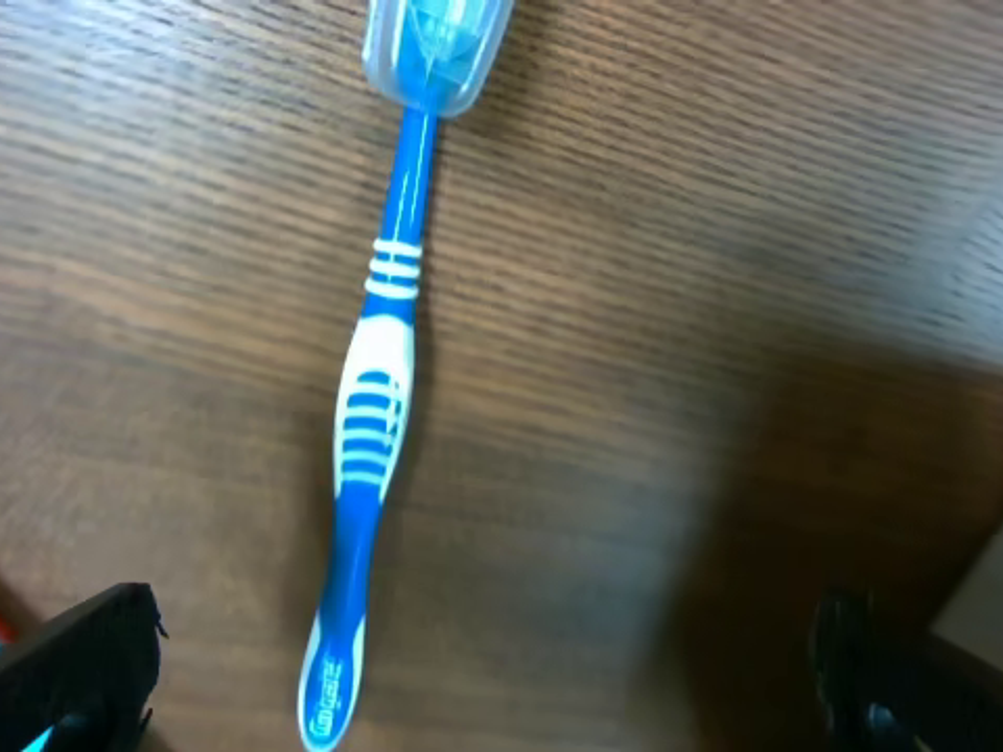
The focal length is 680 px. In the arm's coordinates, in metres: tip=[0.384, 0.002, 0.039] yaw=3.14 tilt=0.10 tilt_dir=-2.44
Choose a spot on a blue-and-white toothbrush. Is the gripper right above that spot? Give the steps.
Blue-and-white toothbrush: pixel (433, 38)
Going straight down, the gripper lands at: (465, 452)
Offset right in the picture ≈ -0.005 m
Offset up in the picture ≈ 0.075 m
Picture right, in the arm's axes = (cos(yaw), sin(yaw)) = (cos(3.14), sin(3.14)) = (-1.000, 0.002)
Picture up, in the arm's axes = (-sin(yaw), cos(yaw)) = (-0.002, -1.000)
Move = offset right · picture right + offset up · picture up = -0.005 · (-1.000, 0.002) + 0.075 · (-0.002, -1.000) = (0.005, -0.075) m
Target = tip + move = (0.384, 0.002) + (0.005, -0.075) = (0.389, -0.073) m
Length of the move = √(0.005² + (-0.075)²) = 0.075 m
Lined up (within 0.02 m)? 0.075 ≥ 0.02, so no
